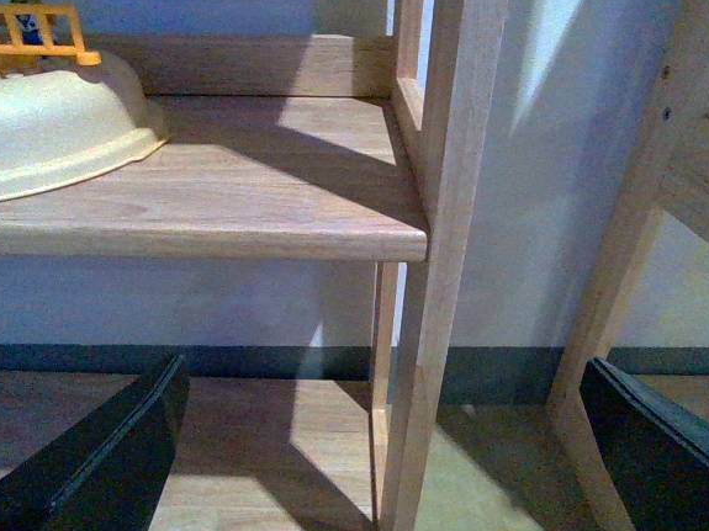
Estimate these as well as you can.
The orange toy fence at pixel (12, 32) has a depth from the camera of 28 centimetres.
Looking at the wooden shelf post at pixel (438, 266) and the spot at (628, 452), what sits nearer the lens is the spot at (628, 452).
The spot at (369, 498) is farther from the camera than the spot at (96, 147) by 26 centimetres.
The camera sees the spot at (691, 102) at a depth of 47 centimetres.
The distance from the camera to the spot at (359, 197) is 28 centimetres.
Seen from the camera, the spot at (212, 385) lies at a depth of 69 centimetres.
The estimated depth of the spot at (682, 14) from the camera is 48 centimetres.
